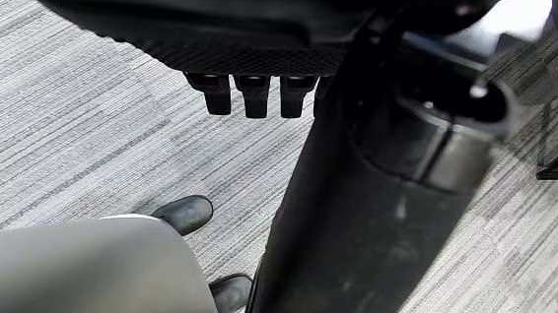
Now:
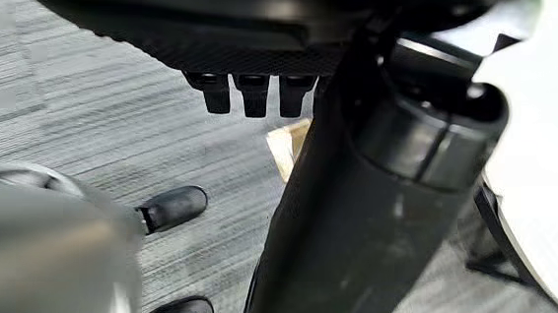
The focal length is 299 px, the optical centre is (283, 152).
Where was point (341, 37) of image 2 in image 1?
on the gripper
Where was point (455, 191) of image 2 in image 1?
on the gripper
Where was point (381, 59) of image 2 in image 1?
on the gripper
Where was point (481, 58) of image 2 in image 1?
on the gripper
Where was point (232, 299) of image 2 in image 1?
hidden
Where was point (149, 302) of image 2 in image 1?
hidden
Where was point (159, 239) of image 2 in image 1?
hidden
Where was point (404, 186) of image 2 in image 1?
on the gripper
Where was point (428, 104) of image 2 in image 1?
on the gripper
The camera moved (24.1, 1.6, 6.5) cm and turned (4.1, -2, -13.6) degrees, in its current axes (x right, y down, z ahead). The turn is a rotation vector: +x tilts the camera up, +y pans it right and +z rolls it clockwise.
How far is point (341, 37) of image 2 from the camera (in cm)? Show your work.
Match in image 1: it moves with the camera, so can't triangulate
Depth by eye ≈ 5.8 cm
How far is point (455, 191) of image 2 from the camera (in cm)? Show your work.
Match in image 1: it moves with the camera, so can't triangulate
Depth by eye ≈ 4.9 cm
